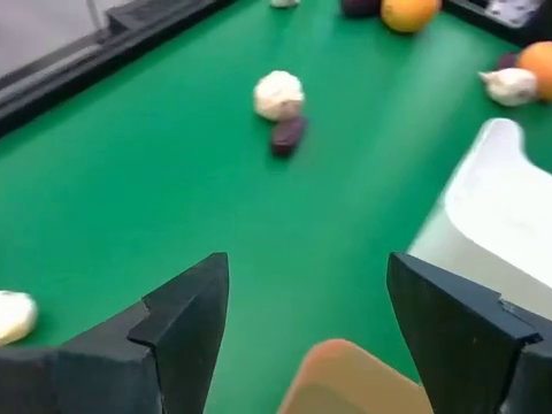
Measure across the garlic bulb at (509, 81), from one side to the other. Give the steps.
Actual span ≈ 4.2 cm
Edges: (507, 69), (513, 105)
Span in pixels = sqrt((513 - 507)^2 + (105 - 69)^2) = 36 px
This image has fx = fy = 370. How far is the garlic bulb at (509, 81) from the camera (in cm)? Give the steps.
Distance = focal length * actual span / span in pixels = 370 * 4.2 / 36 = 43.2 cm
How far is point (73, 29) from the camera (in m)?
1.756
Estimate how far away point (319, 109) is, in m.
0.388
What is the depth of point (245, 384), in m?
0.231
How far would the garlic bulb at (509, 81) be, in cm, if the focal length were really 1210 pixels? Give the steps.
Distance = focal length * actual span / span in pixels = 1210 * 4.2 / 36 = 141.2 cm
